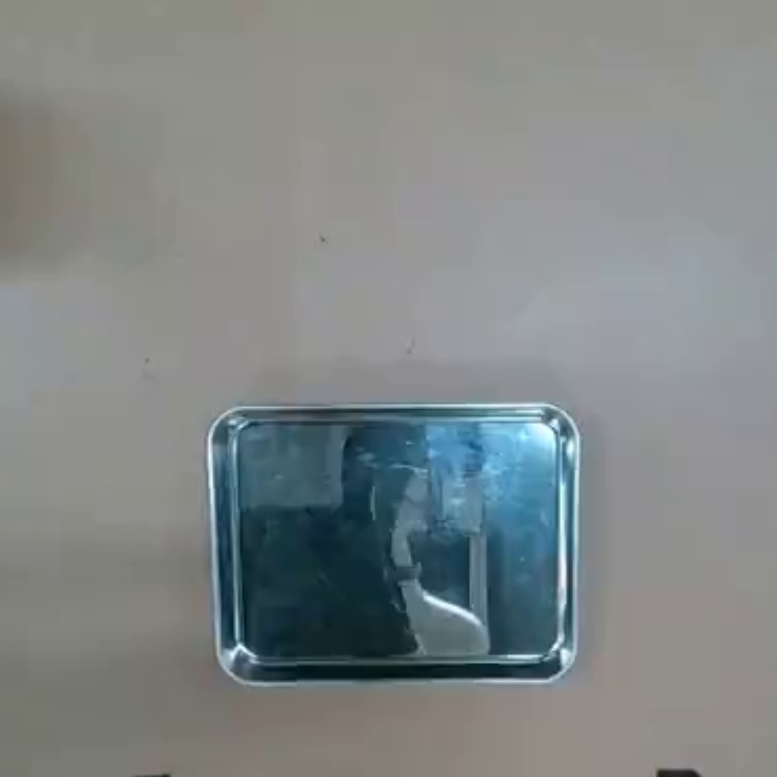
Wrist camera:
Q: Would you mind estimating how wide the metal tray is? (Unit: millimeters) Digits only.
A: 269
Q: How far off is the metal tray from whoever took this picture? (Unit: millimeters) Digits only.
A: 603
